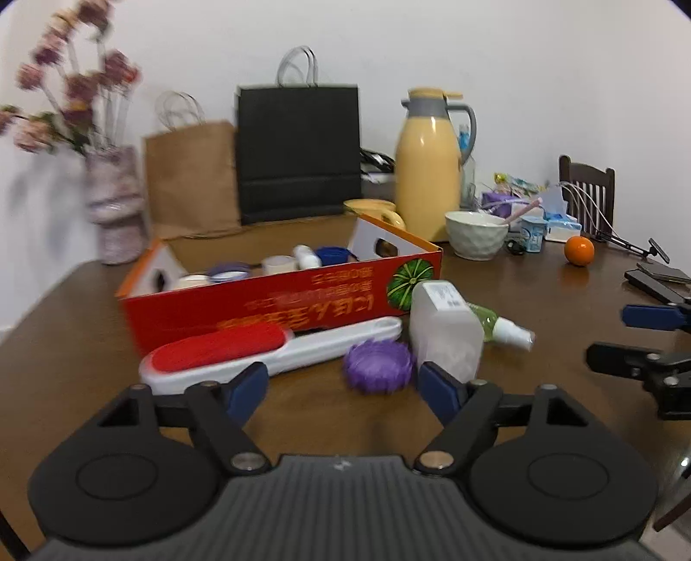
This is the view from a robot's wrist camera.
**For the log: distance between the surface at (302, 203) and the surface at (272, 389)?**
46.8 cm

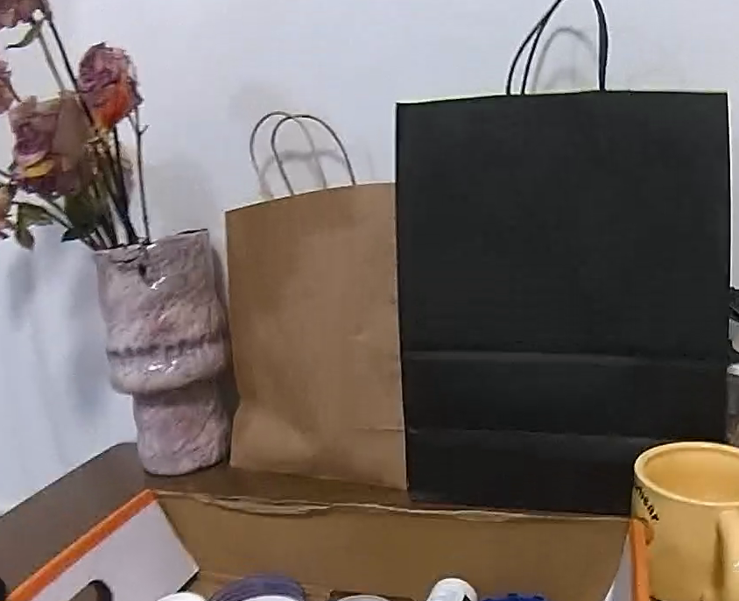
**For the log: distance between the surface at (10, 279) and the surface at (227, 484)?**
53.0 cm

